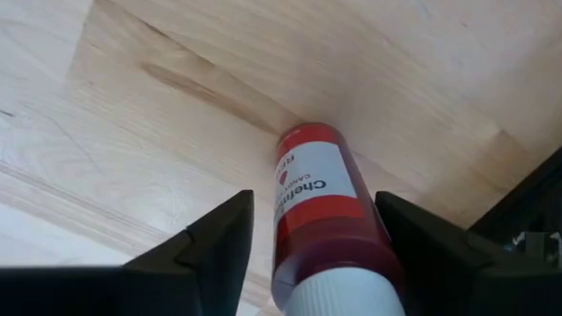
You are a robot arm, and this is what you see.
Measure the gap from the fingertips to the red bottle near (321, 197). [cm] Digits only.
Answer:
2.7
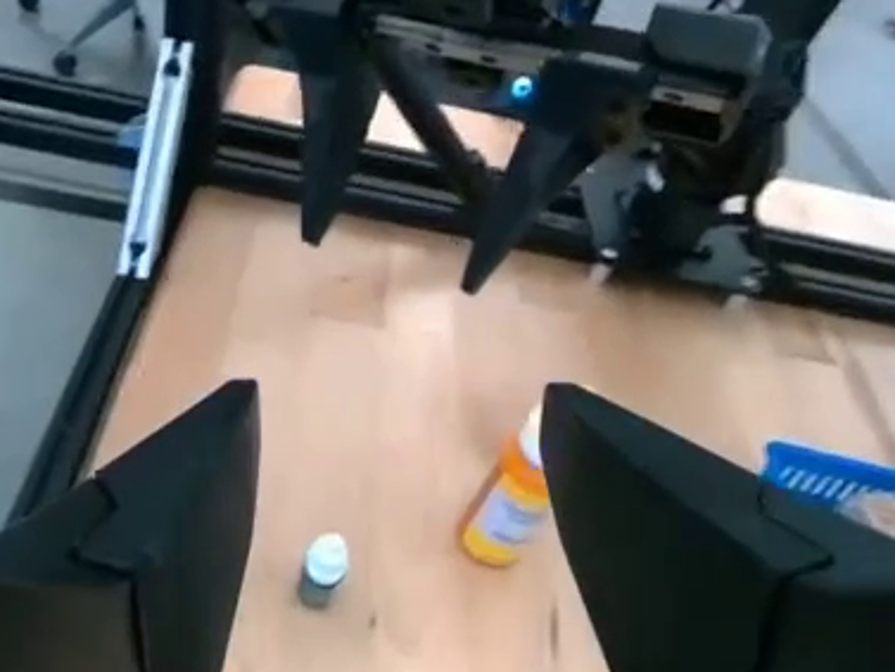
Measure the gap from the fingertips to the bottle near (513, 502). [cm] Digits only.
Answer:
26.0
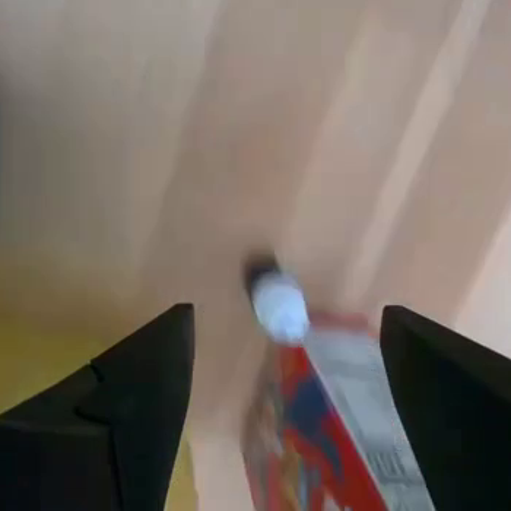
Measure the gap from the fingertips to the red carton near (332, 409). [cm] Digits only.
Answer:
4.9
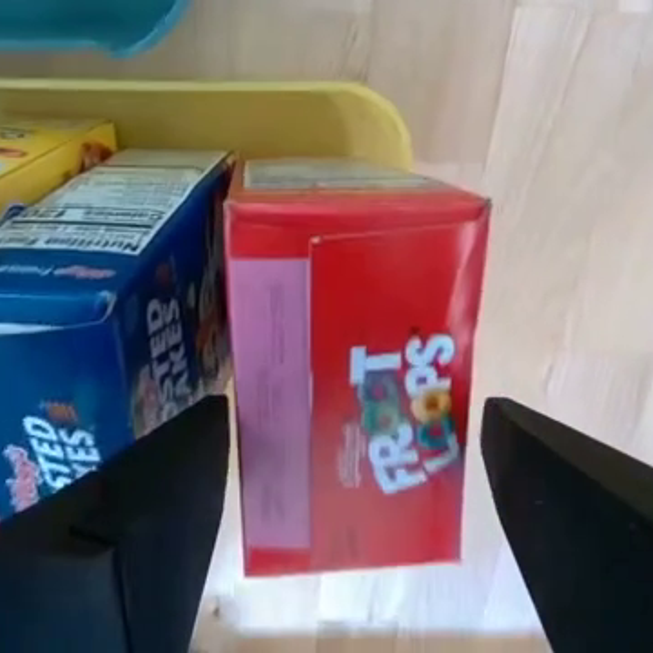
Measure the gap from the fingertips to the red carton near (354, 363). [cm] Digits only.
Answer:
1.4
